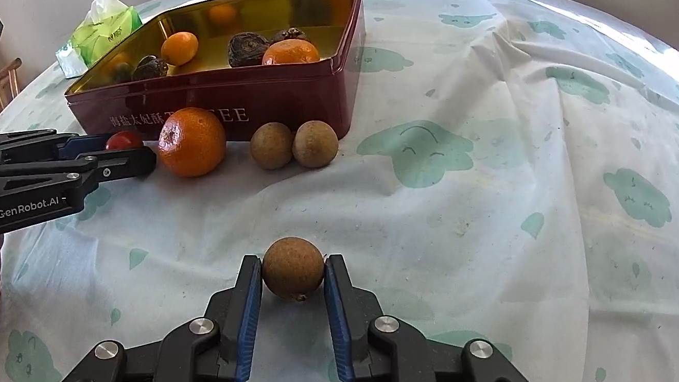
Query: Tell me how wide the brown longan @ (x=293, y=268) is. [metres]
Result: 0.022 m.
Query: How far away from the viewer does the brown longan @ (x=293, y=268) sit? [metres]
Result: 0.110 m.
